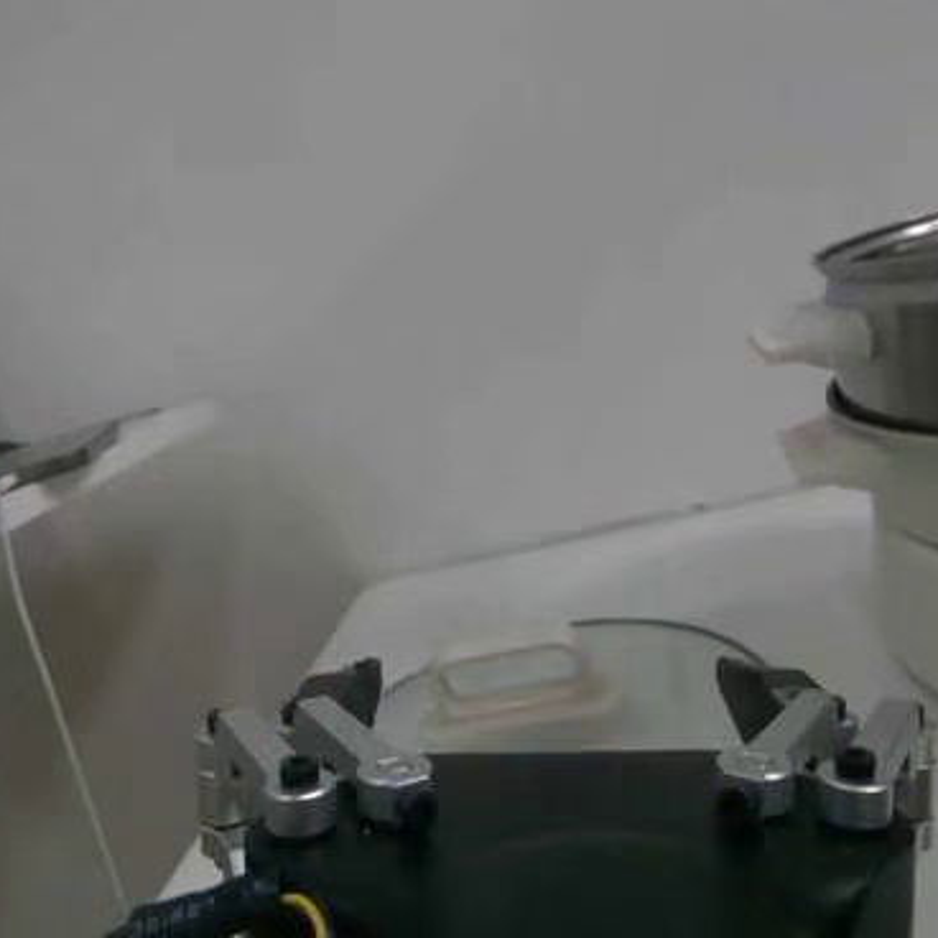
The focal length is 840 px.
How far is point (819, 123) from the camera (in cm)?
66.1
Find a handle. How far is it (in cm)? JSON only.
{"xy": [824, 337], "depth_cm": 37.1}
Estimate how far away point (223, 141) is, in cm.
73.1
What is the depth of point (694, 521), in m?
0.735
